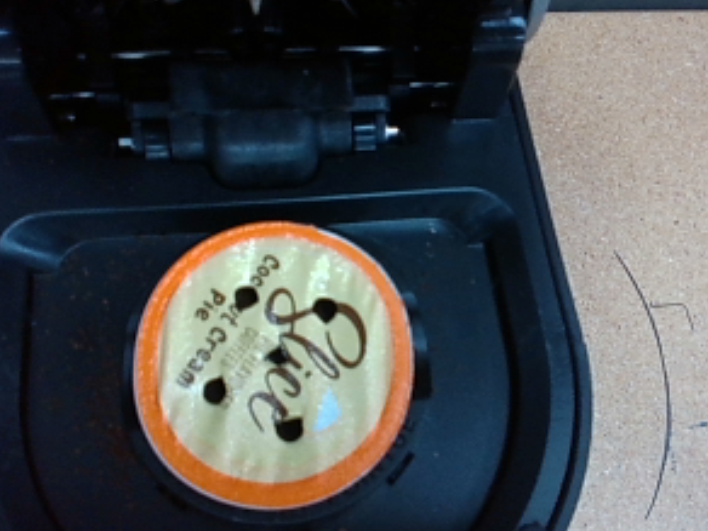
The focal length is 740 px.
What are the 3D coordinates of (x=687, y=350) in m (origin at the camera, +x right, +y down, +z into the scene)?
(0.199, 0.051, 0.441)

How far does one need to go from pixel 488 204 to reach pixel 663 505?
31.6 cm

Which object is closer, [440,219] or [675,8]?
[440,219]

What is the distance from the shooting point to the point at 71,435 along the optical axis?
137mm

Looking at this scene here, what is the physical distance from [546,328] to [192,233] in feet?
0.248

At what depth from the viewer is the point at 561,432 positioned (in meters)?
0.138

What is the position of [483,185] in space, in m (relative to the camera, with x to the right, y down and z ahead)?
(0.028, -0.017, 0.159)

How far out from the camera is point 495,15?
14.3cm

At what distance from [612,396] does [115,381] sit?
1.140ft

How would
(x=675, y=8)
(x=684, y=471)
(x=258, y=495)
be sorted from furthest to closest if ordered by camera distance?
(x=675, y=8) → (x=684, y=471) → (x=258, y=495)

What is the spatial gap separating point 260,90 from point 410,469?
0.265 ft

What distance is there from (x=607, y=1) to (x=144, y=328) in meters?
0.503

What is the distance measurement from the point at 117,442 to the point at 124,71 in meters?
0.076

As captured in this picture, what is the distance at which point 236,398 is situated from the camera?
0.427ft

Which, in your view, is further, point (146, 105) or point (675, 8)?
point (675, 8)

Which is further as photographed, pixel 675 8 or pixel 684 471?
pixel 675 8

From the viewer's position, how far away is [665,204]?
1.580 ft

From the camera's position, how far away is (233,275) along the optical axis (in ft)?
0.450

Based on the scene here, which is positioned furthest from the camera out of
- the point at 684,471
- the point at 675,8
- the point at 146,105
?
the point at 675,8

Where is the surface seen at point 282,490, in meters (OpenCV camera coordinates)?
(-0.012, 0.038, 0.126)

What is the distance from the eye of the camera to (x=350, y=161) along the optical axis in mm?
159

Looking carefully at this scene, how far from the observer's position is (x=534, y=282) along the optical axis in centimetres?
15.0

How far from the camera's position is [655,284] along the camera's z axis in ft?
1.499
